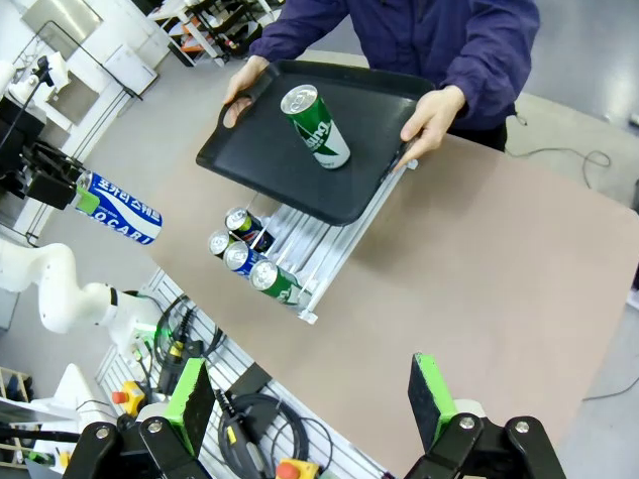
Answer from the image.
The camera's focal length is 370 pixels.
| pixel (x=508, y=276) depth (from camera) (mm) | 548 |
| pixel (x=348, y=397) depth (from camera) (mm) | 577 |
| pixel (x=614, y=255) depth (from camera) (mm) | 476 |
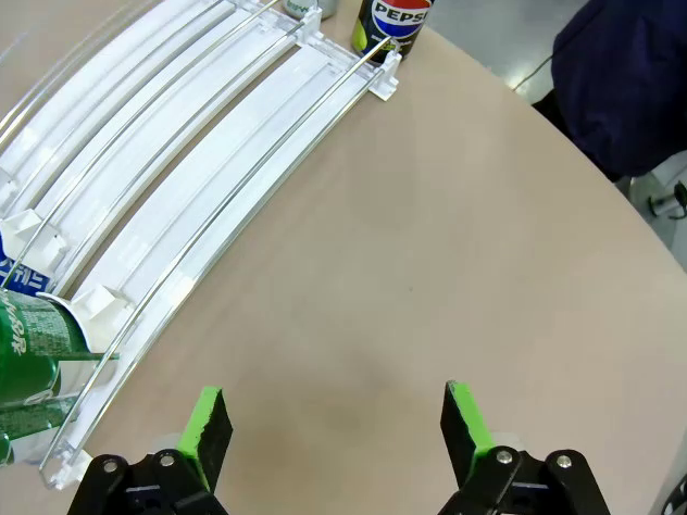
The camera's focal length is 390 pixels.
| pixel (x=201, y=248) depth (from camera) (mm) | 243 |
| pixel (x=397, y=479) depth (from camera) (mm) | 235 |
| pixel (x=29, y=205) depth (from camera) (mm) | 227 |
